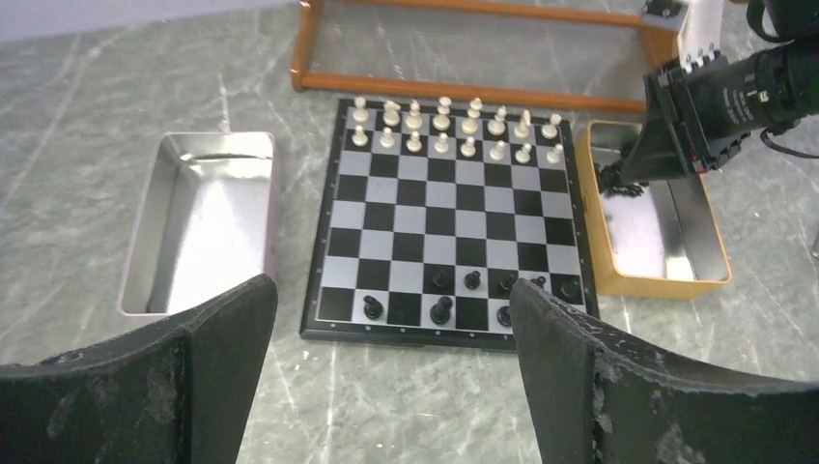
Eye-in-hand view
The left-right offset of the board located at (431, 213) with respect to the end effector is 0.028 metres right.
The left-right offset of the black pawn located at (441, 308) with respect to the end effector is 0.034 metres right.
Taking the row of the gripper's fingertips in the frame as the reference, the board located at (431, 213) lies above it.
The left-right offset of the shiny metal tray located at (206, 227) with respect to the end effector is 0.205 metres left.
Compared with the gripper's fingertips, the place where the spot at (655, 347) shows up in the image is lower.
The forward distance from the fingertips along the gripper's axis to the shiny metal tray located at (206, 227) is 0.194 metres.
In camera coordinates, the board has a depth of 0.436 metres.
